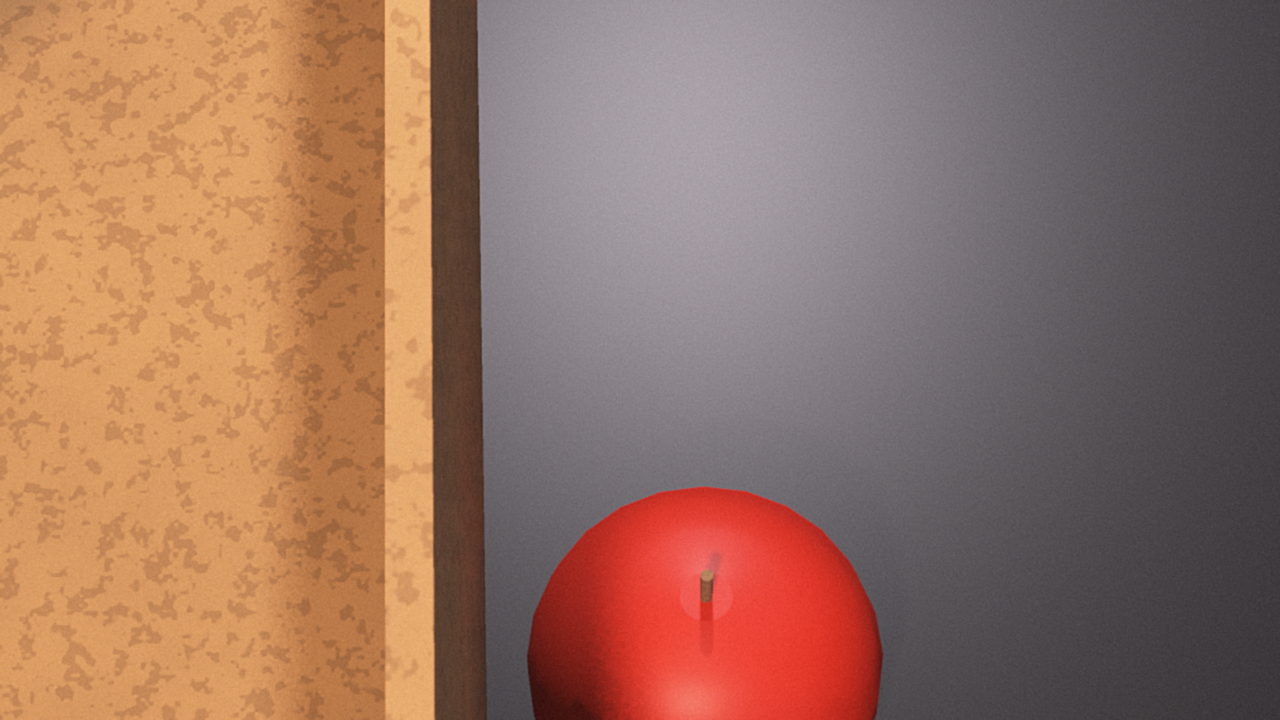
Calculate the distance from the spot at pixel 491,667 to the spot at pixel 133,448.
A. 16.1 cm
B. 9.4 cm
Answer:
B
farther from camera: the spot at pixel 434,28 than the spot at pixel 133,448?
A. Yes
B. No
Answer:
B
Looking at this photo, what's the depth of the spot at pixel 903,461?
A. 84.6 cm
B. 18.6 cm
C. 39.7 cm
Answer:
A
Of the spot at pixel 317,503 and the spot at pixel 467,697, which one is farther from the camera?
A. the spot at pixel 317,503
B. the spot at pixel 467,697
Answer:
A
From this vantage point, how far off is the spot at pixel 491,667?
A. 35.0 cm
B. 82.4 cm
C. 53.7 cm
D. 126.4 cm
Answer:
B
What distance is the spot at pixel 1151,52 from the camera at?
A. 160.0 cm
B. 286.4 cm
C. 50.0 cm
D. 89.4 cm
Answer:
D
